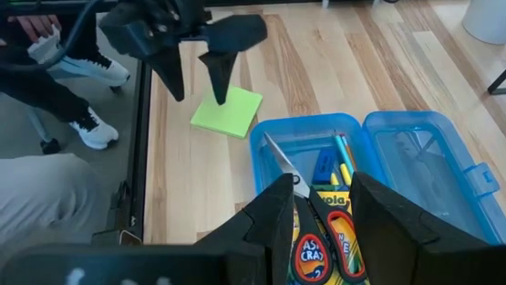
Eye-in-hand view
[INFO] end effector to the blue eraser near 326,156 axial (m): 0.24
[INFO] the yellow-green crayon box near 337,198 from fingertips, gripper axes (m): right 0.04, down 0.12 and forward 0.17
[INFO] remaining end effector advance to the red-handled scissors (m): 0.12
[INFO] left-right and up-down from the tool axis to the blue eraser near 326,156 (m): right 0.03 and down 0.10
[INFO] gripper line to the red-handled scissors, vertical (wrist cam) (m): down 0.15
